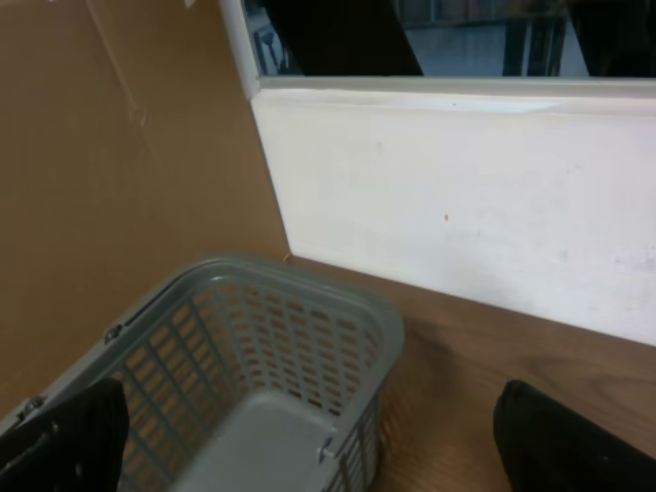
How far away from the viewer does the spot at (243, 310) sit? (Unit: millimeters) 587 mm.
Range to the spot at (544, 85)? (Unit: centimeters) 57.1 cm.
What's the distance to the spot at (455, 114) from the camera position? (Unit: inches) 24.4 in.
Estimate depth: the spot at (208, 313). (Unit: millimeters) 579 mm.
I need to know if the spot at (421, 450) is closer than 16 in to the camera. No.
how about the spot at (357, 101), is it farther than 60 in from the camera No.
